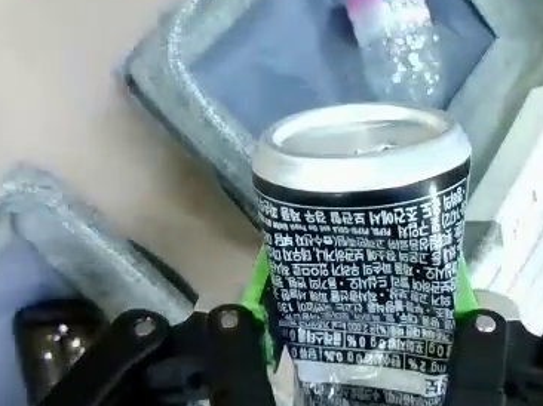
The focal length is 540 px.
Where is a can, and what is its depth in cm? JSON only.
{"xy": [361, 184], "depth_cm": 10.5}
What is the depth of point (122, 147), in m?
0.314
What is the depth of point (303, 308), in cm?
11.4
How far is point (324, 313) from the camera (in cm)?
11.4
